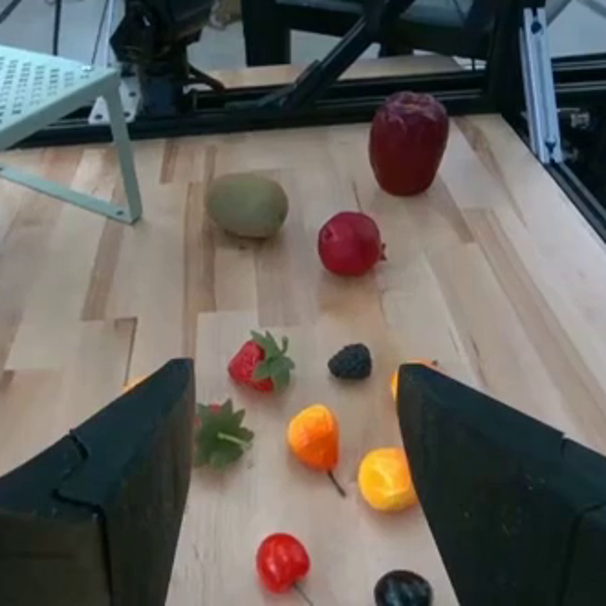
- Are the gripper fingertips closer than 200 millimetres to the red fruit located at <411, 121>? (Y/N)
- N.
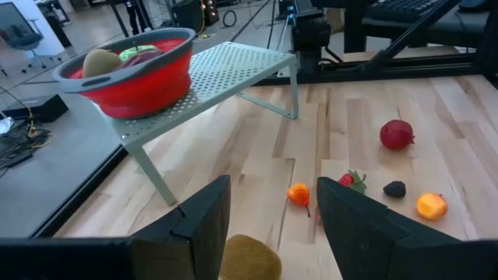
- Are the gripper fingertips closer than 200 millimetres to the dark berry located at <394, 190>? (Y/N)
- N.
